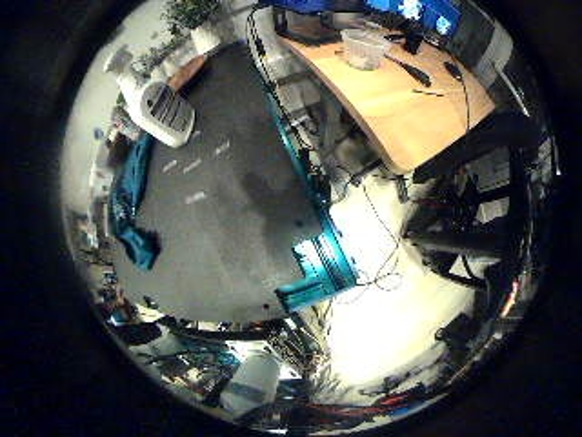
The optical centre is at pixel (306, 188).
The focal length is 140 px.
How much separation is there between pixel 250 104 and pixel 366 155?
99.7 cm

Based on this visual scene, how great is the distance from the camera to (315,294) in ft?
0.508

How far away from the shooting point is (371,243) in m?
0.869

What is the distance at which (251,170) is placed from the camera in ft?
0.628

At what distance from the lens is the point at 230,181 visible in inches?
7.42

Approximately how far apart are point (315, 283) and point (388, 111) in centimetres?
31.8

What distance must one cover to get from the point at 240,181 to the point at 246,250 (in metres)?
0.098

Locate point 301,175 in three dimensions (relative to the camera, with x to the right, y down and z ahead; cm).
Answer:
(-1.3, -1.1, 18.8)

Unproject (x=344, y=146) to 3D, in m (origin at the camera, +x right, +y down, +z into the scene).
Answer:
(0.276, -0.299, 1.073)

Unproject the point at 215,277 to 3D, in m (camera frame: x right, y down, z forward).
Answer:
(-0.143, 0.141, 0.151)

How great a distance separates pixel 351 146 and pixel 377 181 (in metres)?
0.343

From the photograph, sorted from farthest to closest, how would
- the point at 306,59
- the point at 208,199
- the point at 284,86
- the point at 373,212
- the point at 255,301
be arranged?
1. the point at 373,212
2. the point at 284,86
3. the point at 306,59
4. the point at 208,199
5. the point at 255,301

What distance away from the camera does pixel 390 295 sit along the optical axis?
74.9 cm

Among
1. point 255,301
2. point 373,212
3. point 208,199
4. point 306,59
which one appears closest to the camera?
point 255,301

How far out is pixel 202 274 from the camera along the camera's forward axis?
0.499 ft

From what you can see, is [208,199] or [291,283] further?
[208,199]

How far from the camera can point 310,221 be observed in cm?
17.1

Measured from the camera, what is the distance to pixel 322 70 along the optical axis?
0.265 meters

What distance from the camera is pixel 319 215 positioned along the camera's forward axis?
179 mm

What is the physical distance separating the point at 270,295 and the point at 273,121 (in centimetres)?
26.3

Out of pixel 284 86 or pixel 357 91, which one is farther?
pixel 284 86

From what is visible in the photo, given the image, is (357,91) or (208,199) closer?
(208,199)

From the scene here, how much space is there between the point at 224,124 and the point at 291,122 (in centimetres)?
94.7
